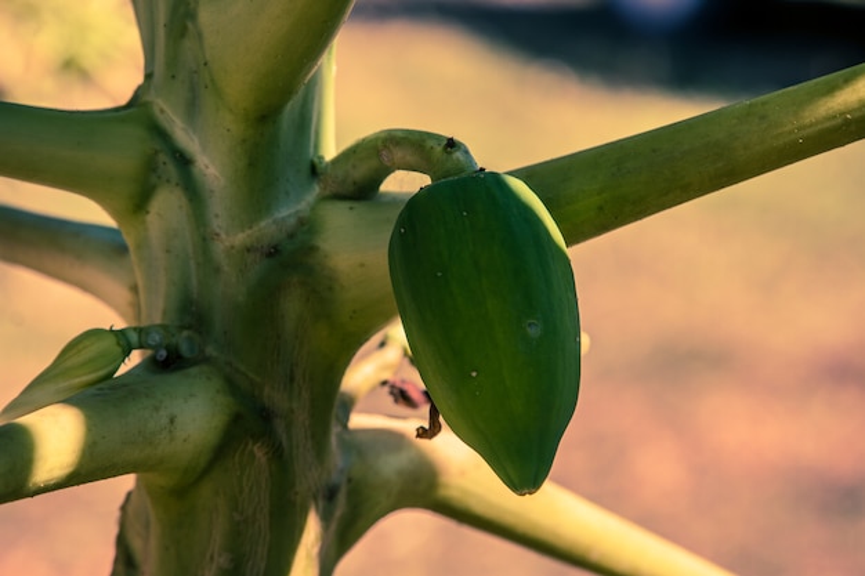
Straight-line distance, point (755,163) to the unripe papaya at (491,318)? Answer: About 13.8cm.
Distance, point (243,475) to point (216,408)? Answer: About 3.9cm.
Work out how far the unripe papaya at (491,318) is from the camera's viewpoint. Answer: About 66.2cm.
